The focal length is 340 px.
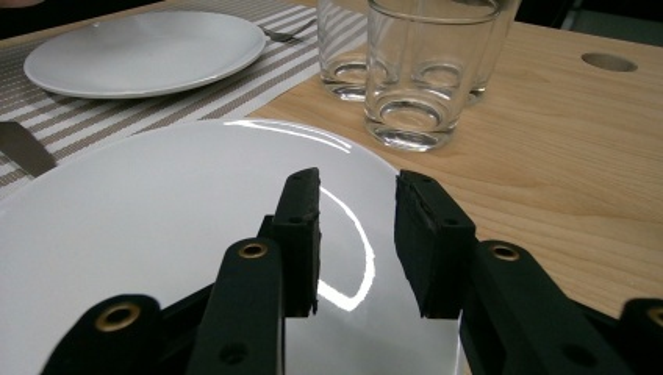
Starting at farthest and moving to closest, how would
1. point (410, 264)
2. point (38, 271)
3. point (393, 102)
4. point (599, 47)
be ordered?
point (599, 47) → point (393, 102) → point (38, 271) → point (410, 264)

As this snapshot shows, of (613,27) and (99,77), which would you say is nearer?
(99,77)

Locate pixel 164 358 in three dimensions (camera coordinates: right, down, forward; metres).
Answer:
(-0.029, 0.030, 0.059)

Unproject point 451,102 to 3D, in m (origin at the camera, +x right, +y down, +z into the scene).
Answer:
(0.072, -0.051, 0.202)

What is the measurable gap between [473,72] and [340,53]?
0.326ft

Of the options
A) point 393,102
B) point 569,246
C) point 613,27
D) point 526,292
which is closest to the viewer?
point 526,292

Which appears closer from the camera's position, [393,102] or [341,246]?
[341,246]

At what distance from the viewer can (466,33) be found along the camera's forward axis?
17.2 cm

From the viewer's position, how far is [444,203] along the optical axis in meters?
0.082

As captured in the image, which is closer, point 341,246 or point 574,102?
point 341,246

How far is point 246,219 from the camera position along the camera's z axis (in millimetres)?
173

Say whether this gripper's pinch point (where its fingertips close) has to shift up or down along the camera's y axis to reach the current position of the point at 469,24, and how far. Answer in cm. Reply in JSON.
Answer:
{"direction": "up", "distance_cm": 8.8}

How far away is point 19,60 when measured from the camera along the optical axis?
1.065 feet

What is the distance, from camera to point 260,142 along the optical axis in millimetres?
199

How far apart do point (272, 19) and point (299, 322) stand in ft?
1.329

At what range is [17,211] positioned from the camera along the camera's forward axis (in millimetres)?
152

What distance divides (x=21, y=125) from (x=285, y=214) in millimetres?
267

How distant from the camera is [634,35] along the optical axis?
136.2cm

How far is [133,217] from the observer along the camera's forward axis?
0.171m

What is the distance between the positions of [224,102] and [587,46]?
0.401m

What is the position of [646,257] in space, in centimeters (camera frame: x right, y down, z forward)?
(15.4, 3.4, 16.5)

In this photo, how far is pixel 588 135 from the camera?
0.244 meters

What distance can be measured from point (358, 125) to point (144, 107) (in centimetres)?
16.7

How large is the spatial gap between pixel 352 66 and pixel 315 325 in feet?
0.624

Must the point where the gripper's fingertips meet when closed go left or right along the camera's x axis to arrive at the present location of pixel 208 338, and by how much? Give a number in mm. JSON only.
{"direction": "left", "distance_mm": 27}

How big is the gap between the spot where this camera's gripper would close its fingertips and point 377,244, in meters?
0.048

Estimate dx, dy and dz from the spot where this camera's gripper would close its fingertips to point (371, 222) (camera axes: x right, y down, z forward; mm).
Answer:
(11, 10, 50)
